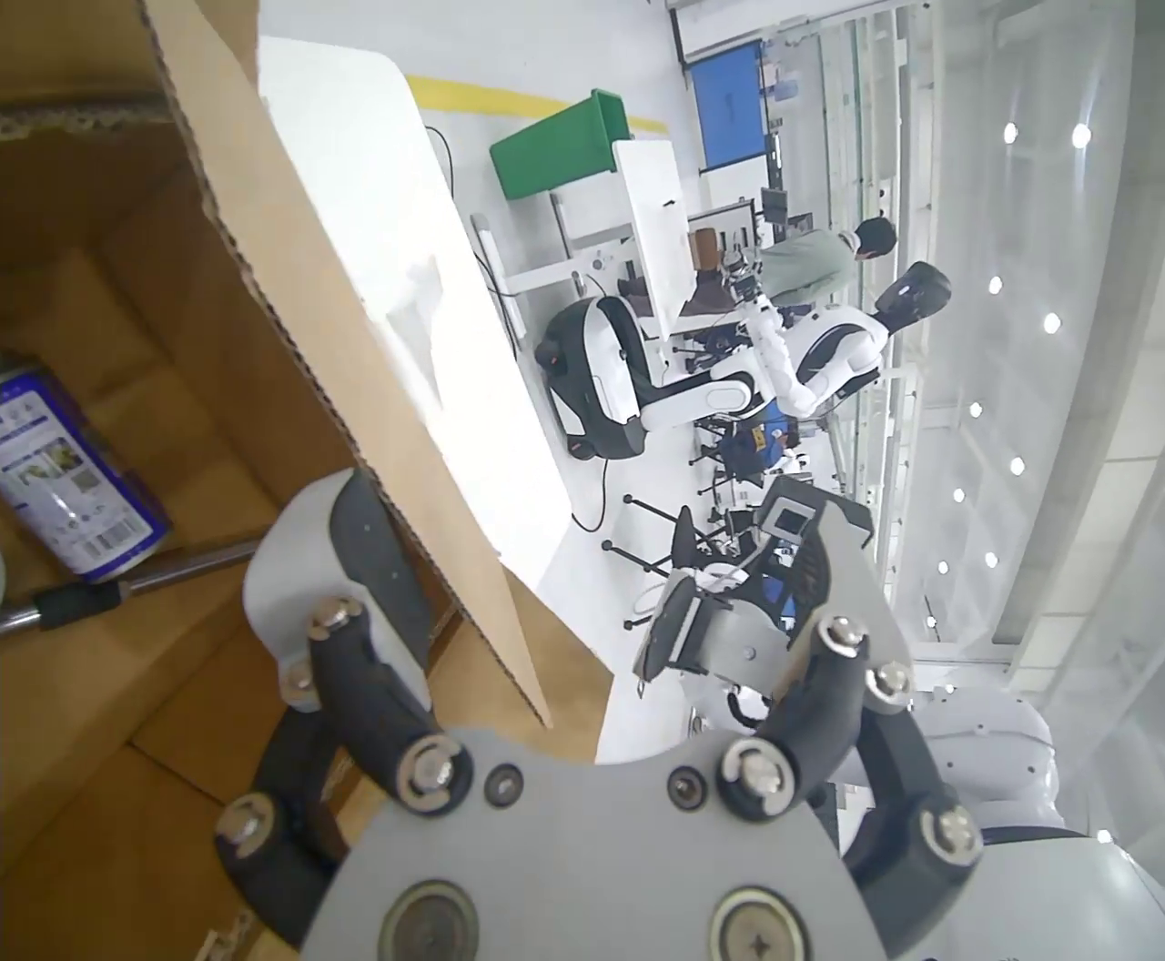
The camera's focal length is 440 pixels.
The green bin is at a depth of 151.1 centimetres.
Along its longest axis, the green bin measures 52.9 centimetres.
In this image, the depth of the box at (171, 271) is roughly 18.6 centimetres.
